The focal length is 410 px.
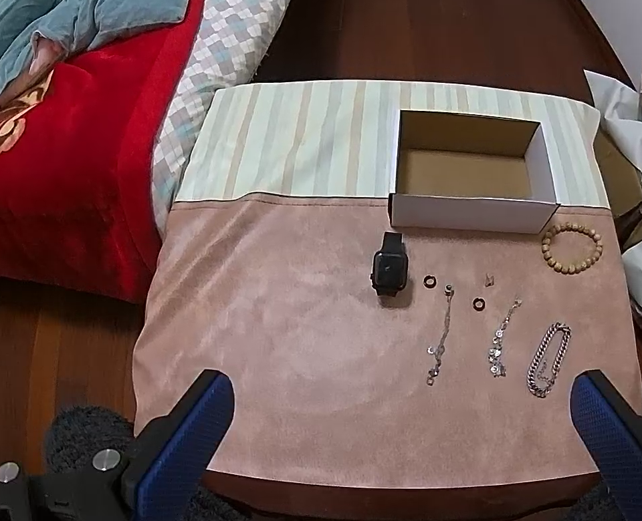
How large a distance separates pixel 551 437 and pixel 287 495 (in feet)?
0.90

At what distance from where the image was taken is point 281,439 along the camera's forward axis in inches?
15.09

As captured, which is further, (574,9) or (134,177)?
(574,9)

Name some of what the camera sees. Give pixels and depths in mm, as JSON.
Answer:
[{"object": "pink-clothed worktop", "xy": [277, 334], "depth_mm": 428}]

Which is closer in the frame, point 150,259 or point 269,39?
point 150,259

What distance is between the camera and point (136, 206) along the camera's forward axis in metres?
0.52

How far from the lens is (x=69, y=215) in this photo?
553 millimetres

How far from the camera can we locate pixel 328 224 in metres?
0.47

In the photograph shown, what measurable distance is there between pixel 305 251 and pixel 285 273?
3.4cm

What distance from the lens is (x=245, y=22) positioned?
66.2 cm

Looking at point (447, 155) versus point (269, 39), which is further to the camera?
point (269, 39)

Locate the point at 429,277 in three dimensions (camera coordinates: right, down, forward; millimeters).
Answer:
(115, 19, 429)

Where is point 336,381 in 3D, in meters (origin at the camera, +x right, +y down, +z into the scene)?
(0.013, 0.121, 0.400)

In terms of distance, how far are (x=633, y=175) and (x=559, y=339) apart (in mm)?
605

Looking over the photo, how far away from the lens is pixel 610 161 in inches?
30.47

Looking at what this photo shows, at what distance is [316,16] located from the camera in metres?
1.35

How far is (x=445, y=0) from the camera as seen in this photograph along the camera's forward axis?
1.33 metres

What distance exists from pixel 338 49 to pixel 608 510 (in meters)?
1.39
